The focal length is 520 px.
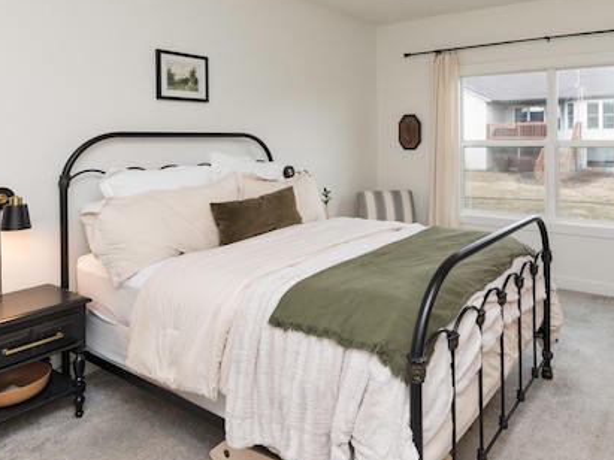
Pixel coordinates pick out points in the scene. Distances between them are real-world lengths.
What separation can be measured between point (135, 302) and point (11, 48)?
1458mm

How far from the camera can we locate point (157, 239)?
9.03ft

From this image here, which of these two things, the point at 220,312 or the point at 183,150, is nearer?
the point at 220,312

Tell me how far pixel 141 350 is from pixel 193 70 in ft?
6.61

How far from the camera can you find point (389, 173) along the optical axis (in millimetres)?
5454

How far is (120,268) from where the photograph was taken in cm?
263

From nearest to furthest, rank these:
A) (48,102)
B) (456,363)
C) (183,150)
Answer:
(456,363), (48,102), (183,150)

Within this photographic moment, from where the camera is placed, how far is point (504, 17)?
4.51 meters

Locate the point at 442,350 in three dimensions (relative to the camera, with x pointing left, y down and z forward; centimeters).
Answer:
(-46, 40, 174)

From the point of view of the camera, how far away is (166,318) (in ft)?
7.64

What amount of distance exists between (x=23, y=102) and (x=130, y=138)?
2.03ft

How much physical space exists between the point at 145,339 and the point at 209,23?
2.34 metres

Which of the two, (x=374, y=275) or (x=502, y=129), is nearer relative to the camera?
(x=374, y=275)

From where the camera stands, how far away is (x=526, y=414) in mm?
2484

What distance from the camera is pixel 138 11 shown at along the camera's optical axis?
10.9ft

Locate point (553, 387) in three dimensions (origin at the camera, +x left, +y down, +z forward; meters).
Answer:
(-1.33, 0.85, 2.73)

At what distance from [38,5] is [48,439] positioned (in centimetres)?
217

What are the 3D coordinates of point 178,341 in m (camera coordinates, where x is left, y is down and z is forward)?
(0.52, 0.46, 2.24)

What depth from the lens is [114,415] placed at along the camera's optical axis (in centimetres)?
275

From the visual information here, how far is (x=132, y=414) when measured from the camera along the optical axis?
2.76m

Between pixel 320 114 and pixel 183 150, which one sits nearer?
pixel 183 150

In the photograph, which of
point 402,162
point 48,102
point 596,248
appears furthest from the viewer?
point 402,162

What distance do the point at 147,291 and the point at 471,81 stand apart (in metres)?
3.84
